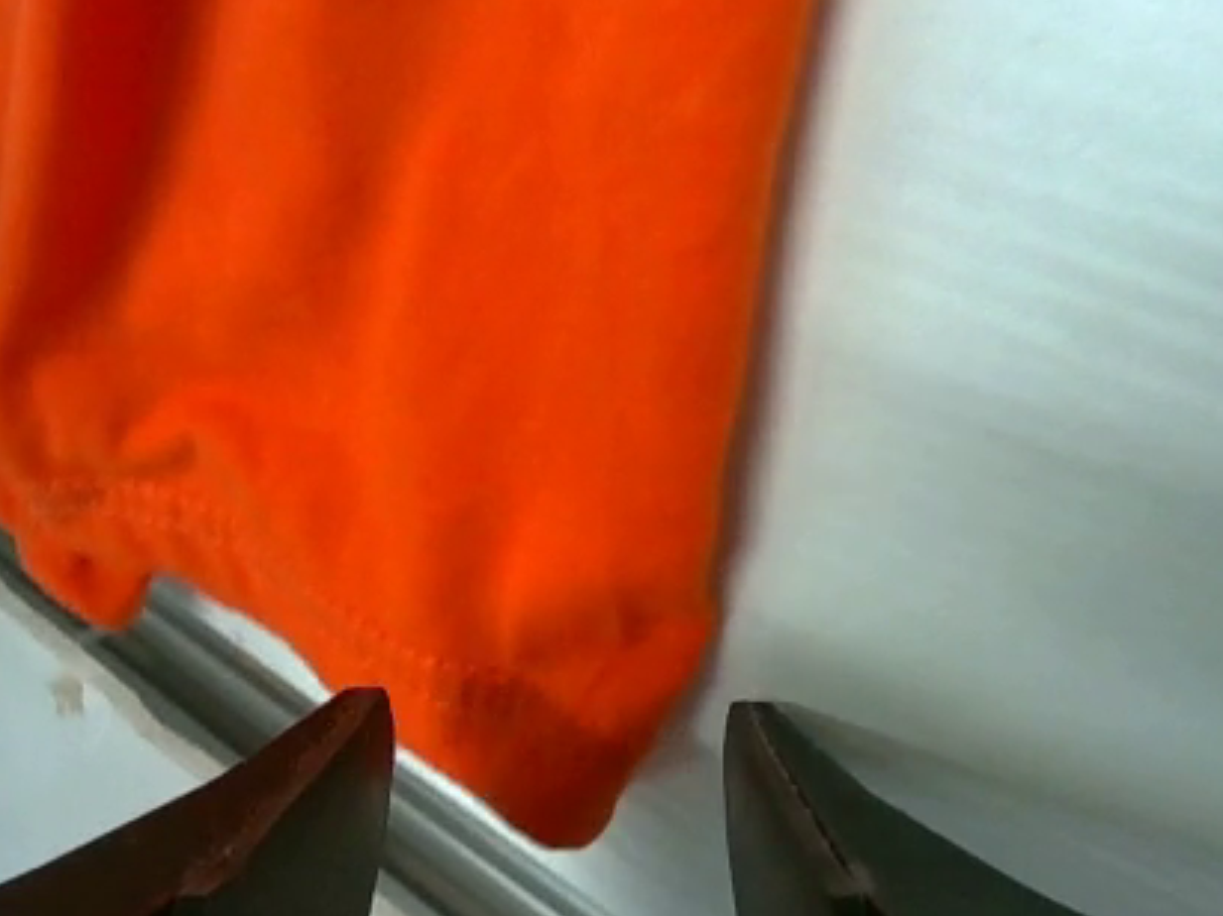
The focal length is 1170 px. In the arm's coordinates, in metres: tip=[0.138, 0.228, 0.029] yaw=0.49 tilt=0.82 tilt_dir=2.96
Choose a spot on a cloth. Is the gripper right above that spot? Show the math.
Cloth: at (322, 203)
Where the gripper would land: (593, 708)
Gap right in the picture ≈ -0.047 m
Gap up in the picture ≈ 0.061 m
Picture right, in the arm's axes = (cos(yaw), sin(yaw)) = (cos(0.49), sin(0.49)) = (0.882, 0.471)
Picture up, in the arm's axes = (-sin(yaw), cos(yaw)) = (-0.471, 0.882)
Move = gap right × picture right + gap up × picture up = -0.047 × (0.882, 0.471) + 0.061 × (-0.471, 0.882) = (-0.070, 0.032) m
New position = tip + move = (0.138, 0.228) + (-0.070, 0.032) = (0.068, 0.260) m
Length of the move = √((-0.070)² + 0.032²) = 0.077 m
Lined up (within 0.02 m)? 0.077 ≥ 0.02, so no
